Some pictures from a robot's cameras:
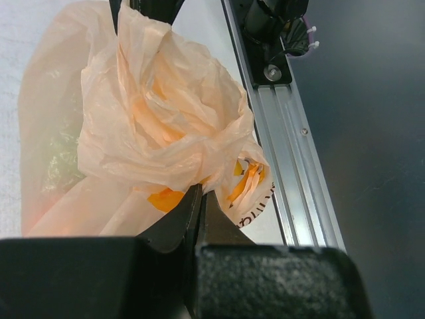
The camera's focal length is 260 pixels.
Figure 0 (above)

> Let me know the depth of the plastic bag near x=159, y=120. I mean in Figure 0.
12.3 cm
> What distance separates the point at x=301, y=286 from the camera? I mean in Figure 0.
3.0 cm
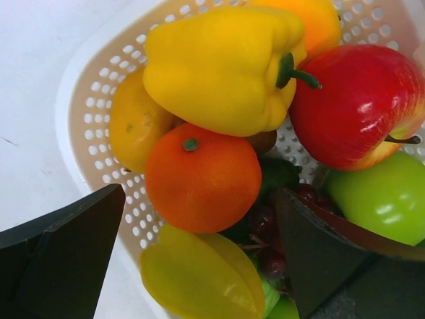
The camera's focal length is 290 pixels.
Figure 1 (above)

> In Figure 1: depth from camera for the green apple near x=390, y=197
19.3 cm
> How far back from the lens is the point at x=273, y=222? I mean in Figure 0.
35.6 cm
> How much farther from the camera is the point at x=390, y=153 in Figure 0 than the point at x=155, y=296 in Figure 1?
25.8 cm
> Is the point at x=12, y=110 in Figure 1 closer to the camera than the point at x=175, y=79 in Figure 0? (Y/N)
N
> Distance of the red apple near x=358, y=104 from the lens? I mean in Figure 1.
15.5 cm
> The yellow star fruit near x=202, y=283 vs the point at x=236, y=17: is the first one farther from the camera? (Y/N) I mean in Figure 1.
Y
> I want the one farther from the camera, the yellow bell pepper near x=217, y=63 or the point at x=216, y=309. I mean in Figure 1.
The point at x=216, y=309
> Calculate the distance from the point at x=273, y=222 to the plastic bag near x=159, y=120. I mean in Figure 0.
27.8 cm
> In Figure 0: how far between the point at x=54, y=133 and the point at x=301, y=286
35.1 cm
